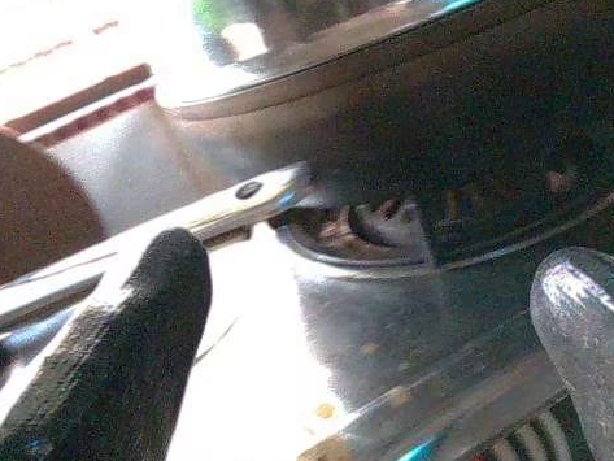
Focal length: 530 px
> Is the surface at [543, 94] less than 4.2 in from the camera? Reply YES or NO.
NO
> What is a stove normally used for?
Cooking and heating food.
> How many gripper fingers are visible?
Two gripper fingers are visible.
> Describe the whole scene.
A shiny metal vessel sits above a round opening in a reflective metal surface that looks like a stovetop. A long, shiny metal piece extends in from the left, and dark gripper fingers show at the lower edges. The view is tilted, blurry and very bright on the left.
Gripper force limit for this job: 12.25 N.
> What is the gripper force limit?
12.25 N.
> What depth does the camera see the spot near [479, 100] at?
7.4 in
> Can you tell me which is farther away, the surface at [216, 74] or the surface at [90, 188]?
the surface at [90, 188]
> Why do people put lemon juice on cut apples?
Lemon juice slows the browning of the cut fruit.
